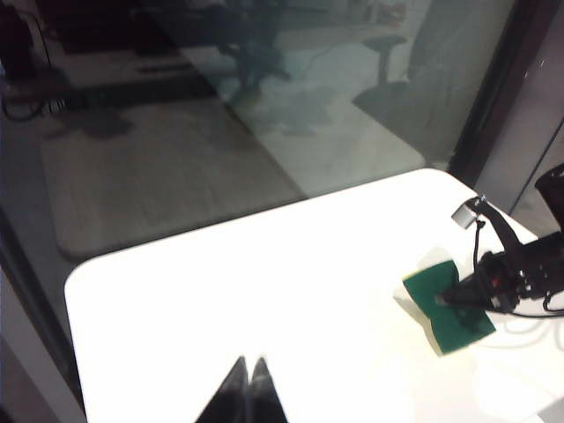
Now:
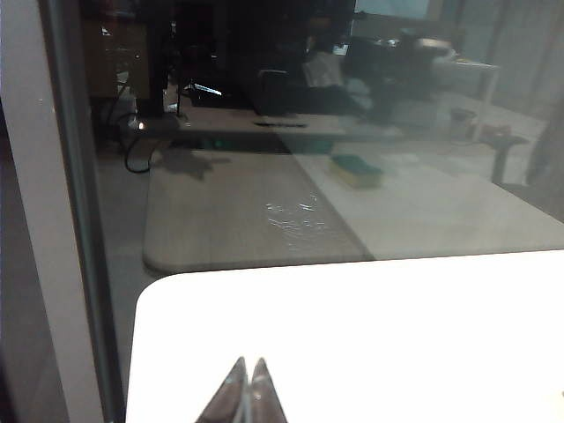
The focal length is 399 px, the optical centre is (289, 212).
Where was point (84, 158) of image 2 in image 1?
out of view
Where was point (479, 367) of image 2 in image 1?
[325, 291]
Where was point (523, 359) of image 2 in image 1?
[355, 278]
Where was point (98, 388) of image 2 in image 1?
[50, 358]
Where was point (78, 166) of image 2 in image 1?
out of view
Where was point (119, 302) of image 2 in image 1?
[48, 291]
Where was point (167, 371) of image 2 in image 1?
[103, 345]
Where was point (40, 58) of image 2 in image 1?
out of view
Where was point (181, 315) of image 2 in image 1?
[104, 297]
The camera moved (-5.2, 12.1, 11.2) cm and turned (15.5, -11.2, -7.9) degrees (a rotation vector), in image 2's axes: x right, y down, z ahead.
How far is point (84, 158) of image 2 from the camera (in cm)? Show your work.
In image 1: out of view, so can't triangulate
Estimated depth ≈ 35.3 cm
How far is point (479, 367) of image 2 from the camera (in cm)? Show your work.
In image 1: (325, 291)
Lens distortion: small
Corrected for the turn = (325, 291) rotated by (-15.5, 11.2, 7.9) degrees = (393, 429)
Parallax in x = 393 - 479 = -86 px
Pixels from centre = 393 - 289 = 104 px
Depth = (focal length * move right - pixels from centre * move ahead) / parallax = (399 * (-5.2) - 104 * 11.2) / (-86) = (-2074.8 - 1164.8) / (-86) = -3239.6 / (-86) = 37.7 cm
